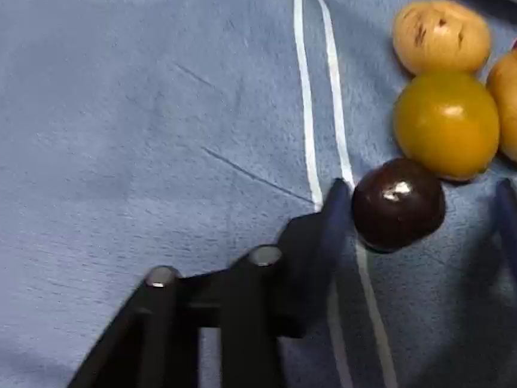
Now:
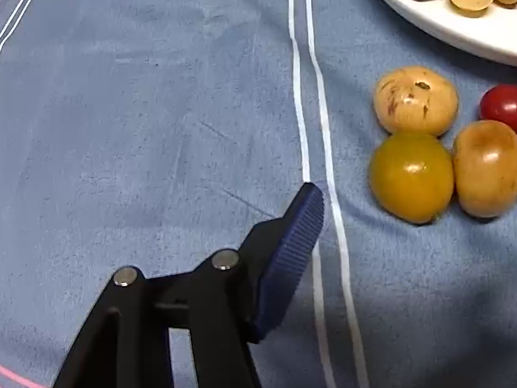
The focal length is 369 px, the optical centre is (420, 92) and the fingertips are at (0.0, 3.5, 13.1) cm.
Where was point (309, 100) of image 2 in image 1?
[313, 38]
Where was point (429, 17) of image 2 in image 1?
out of view
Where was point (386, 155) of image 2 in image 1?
[417, 96]
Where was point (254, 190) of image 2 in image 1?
[243, 148]
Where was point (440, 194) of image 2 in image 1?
[487, 140]
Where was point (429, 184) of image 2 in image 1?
[475, 127]
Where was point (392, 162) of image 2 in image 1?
[424, 104]
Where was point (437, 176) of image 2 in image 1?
[483, 117]
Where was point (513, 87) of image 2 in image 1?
out of view
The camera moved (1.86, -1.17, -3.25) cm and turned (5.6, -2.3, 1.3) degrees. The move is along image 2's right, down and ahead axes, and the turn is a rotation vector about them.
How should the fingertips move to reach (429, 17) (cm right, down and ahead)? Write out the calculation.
Match in image 1: out of view, so can't triangulate
Depth by eye ~ 21.4 cm
Right of the camera = (x - centre x) * depth / focal length = (429 - 420) * 21.4 / 369 = 0.5 cm
Down from the camera = (y - centre y) * depth / focal length = (17 - 92) * 21.4 / 369 = -4.3 cm
From the fingertips = (right, down, depth) - fingertips = (0.5, -4.3, 21.4) - (0.0, 3.5, 13.1) = (0.5, -7.8, 8.3) cm
Between the fingers? no
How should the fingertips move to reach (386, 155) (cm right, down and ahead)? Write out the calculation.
Match in image 1: (417, 96)
Lens distortion: small
With the camera's turn undone = (417, 96) rotated by (-5.6, 2.3, -1.3) degrees = (432, 132)
Disparity in x = 432 - 386 = 46 px
Pixels from centre = 432 - 420 = 12 px
Depth = (focal length * move right - pixels from centre * move ahead) / disparity = (369 * 1.86 - 12 * (-3.25)) / 46 = (686.34 - (-39)) / 46 = 725.34 / 46 = 15.8 cm
Right of the camera = (x - centre x) * depth / focal length = (386 - 420) * 15.8 / 369 = -1.5 cm
Down from the camera = (y - centre y) * depth / focal length = (155 - 92) * 15.8 / 369 = 2.7 cm
From the fingertips = (right, down, depth) - fingertips = (-1.5, 2.7, 15.8) - (0.0, 3.5, 13.1) = (-1.5, -0.8, 2.7) cm
Between the fingers? no
